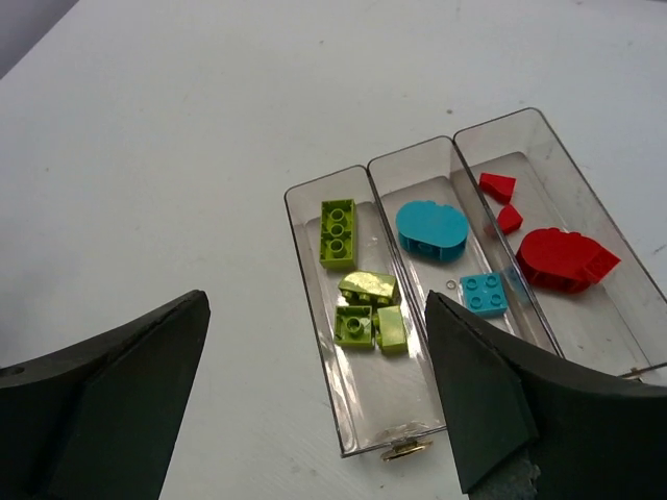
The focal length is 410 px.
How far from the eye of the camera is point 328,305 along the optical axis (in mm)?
382

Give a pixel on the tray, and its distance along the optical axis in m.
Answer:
(388, 407), 0.335 m

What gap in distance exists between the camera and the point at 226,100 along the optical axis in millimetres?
529

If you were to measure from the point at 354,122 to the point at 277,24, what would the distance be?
0.226 meters

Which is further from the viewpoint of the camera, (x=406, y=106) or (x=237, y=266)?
(x=406, y=106)

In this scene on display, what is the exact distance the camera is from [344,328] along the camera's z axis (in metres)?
0.351

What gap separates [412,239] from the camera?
35.5 cm

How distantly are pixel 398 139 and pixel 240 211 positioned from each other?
191 millimetres

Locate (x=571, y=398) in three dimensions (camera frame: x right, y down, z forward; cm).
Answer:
(3.6, 2.1, 6.0)

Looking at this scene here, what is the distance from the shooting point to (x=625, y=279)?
303 mm

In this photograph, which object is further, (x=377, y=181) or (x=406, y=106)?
(x=406, y=106)

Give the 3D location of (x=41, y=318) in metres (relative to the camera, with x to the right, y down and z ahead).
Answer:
(-0.328, 0.069, 0.452)

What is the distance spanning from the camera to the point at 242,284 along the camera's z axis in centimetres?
41.3

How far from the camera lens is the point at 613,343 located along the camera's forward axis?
317mm

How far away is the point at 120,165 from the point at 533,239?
491mm

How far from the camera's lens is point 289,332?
0.381 metres

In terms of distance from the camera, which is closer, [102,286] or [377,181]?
[377,181]

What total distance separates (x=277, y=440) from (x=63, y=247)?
14.03 inches
